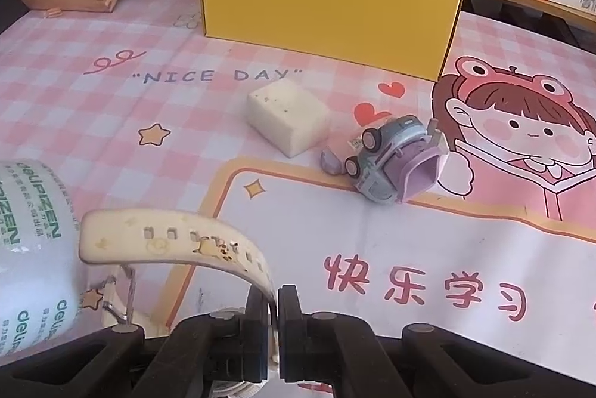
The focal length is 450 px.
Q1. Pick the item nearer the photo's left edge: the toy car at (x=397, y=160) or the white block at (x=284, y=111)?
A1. the white block

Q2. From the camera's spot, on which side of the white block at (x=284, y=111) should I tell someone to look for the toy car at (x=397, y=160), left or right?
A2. right

